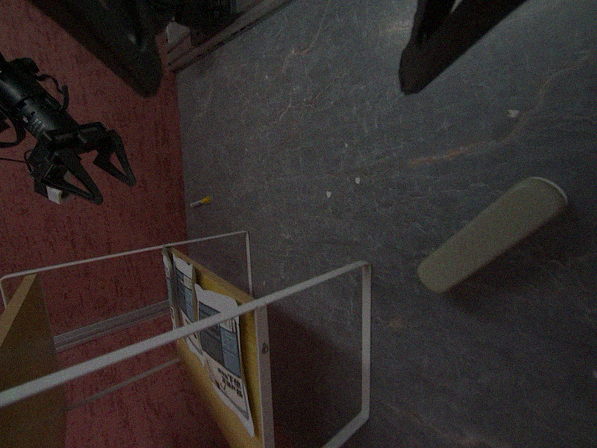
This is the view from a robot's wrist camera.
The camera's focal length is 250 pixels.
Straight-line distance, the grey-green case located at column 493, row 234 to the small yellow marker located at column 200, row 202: 0.633 m.
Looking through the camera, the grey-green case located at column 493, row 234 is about 0.188 m away.
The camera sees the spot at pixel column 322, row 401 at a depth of 0.415 m.
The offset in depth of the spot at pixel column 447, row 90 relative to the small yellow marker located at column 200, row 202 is -0.439 m.
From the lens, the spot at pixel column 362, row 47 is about 0.281 m away.
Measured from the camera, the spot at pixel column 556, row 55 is 0.184 m away.
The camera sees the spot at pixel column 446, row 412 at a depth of 0.271 m.
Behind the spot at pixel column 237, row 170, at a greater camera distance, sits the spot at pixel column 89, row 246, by 0.176 m.
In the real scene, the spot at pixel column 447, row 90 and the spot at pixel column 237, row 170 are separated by 0.385 m, point to point.
